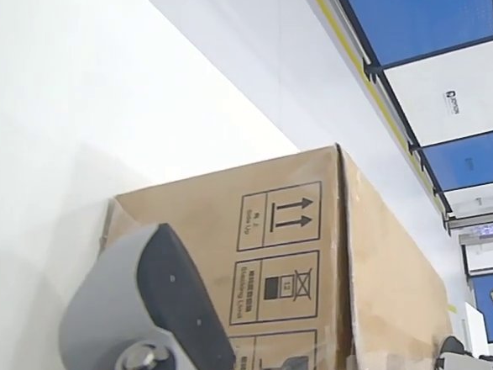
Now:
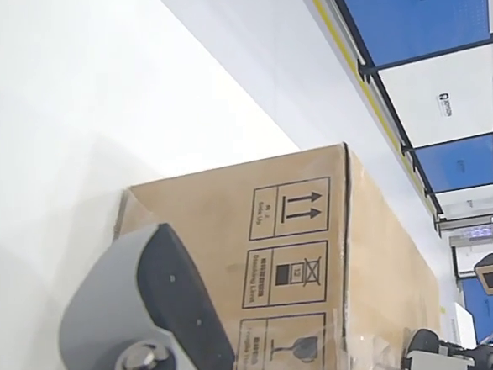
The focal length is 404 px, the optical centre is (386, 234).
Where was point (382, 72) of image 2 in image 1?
[388, 71]
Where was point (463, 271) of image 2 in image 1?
[473, 269]
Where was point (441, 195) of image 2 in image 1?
[450, 193]
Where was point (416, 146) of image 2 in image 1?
[423, 145]
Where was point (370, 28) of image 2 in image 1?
[375, 27]
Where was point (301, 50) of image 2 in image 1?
[305, 51]
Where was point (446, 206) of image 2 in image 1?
[455, 204]
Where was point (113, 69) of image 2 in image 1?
[100, 74]
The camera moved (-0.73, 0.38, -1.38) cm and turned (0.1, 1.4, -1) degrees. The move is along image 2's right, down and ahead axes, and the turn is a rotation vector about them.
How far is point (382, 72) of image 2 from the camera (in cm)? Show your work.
Match in image 1: (388, 71)
Lens distortion: small
Corrected for the turn = (388, 71) rotated by (-0.1, -1.4, 1) degrees = (381, 72)
Parallax in x = 381 - 382 = -1 px, too small to triangulate
Depth by eye ≈ 319.8 cm
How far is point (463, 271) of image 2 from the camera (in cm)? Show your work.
Match in image 1: (473, 269)
Lens distortion: small
Corrected for the turn = (473, 269) rotated by (-0.1, -1.4, 1) degrees = (462, 271)
Parallax in x = 462 - 463 = -1 px, too small to triangulate
Depth by eye ≈ 754.1 cm
